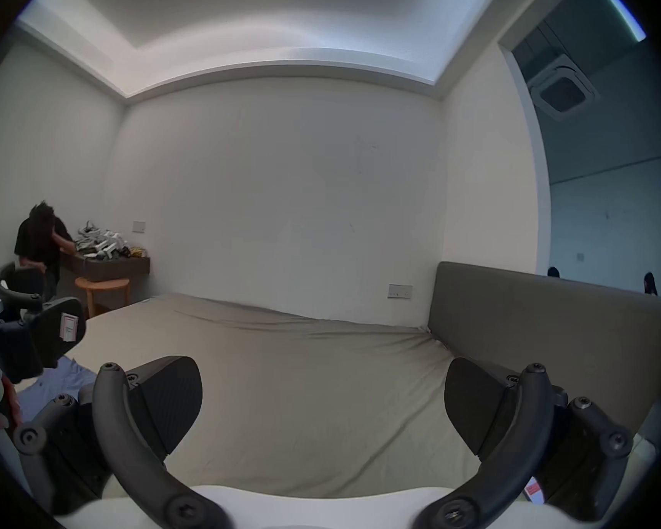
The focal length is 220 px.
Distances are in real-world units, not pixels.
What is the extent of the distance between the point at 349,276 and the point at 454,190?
0.952 metres

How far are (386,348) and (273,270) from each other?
34.02 inches

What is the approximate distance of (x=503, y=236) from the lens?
0.845 meters

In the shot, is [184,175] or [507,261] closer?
[507,261]

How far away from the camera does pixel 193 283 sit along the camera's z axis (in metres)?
1.432

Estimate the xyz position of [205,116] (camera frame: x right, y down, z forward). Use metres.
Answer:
(-1.029, -1.210, 1.317)

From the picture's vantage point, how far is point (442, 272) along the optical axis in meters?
1.337

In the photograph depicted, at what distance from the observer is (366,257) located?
1432mm

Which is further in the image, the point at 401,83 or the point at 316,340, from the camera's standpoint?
the point at 401,83

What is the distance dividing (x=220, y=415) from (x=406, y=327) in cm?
128.3

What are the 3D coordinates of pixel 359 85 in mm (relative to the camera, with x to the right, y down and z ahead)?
(238, -1394, 1318)

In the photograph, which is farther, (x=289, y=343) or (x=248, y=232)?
(x=248, y=232)

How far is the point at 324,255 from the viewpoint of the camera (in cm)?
142.8

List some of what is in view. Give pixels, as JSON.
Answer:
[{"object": "grey headboard", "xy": [554, 311]}, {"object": "cluttered desk", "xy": [115, 267]}, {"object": "person", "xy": [42, 235]}]

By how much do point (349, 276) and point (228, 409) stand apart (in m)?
1.081

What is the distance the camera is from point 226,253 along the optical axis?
4.647 ft

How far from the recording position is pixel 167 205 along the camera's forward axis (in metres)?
1.377

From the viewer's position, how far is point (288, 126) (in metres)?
1.345
